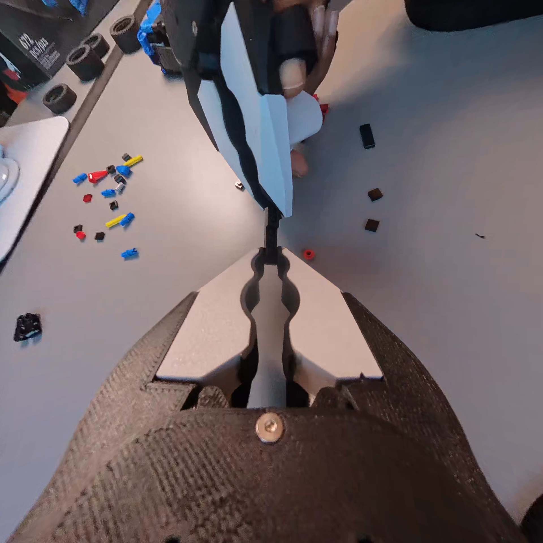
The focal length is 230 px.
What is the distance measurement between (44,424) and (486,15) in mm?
496

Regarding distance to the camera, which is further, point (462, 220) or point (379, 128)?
point (379, 128)

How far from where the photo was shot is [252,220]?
196 mm

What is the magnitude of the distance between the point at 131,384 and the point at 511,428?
0.590ft

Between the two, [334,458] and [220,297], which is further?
[220,297]

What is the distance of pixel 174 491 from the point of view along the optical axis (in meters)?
0.041

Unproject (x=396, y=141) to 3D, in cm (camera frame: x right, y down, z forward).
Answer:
(10.3, -10.7, 18.7)

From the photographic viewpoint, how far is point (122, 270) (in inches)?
8.31

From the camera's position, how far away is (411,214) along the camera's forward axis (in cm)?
16.6

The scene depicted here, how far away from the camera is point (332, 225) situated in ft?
0.582

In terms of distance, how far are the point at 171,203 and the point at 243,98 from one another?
13.3cm

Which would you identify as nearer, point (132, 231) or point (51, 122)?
point (132, 231)

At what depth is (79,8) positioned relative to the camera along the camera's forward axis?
366 millimetres

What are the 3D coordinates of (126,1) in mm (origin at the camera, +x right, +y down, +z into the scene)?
(-252, -469, 396)

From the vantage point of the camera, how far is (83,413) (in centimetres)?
17.5

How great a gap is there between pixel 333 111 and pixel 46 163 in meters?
0.353

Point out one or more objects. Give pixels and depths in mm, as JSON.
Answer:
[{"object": "blue-black part build", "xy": [152, 44], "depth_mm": 266}, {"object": "grey table", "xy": [181, 240], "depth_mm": 206}, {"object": "black box", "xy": [29, 58], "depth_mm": 344}]

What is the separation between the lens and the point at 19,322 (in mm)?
208
